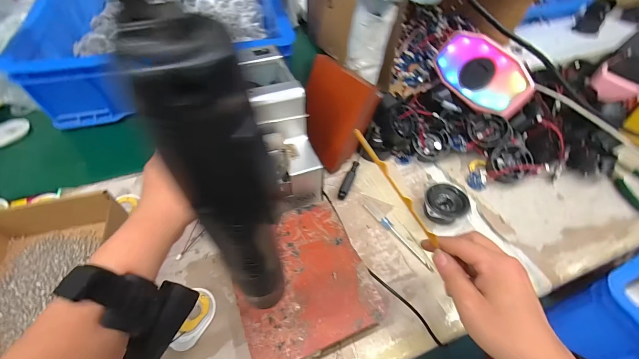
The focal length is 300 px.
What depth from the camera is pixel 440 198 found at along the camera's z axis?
393mm

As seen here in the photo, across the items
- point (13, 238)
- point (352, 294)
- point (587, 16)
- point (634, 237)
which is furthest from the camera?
point (587, 16)

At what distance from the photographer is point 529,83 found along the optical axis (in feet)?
1.404

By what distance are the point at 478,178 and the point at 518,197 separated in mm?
63

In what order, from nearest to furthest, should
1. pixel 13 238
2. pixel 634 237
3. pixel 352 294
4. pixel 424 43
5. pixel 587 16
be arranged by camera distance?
pixel 352 294 < pixel 13 238 < pixel 634 237 < pixel 424 43 < pixel 587 16

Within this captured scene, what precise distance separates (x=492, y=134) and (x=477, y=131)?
2.1 centimetres

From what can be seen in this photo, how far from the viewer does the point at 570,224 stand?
0.399 meters

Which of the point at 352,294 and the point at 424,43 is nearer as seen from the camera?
the point at 352,294

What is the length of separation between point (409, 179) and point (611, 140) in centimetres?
31.9

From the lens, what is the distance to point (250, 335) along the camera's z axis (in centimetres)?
26.6

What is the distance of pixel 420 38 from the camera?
58.1 centimetres

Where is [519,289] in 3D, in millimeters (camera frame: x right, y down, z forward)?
(144, 79, 214)

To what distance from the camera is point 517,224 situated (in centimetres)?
39.6

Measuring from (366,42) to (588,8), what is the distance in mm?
725

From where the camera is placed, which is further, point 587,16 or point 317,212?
point 587,16

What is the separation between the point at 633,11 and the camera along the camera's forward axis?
0.743 meters

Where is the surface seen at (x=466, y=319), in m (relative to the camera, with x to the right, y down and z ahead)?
(0.111, 0.106, 0.226)

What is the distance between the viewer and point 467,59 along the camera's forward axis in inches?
18.73

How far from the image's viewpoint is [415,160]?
465 millimetres

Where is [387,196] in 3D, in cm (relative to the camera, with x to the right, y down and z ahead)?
(9.5, 2.4, 41.8)

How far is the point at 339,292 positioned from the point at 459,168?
0.287 meters

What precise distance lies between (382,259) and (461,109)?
0.960 ft

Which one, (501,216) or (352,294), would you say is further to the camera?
(501,216)
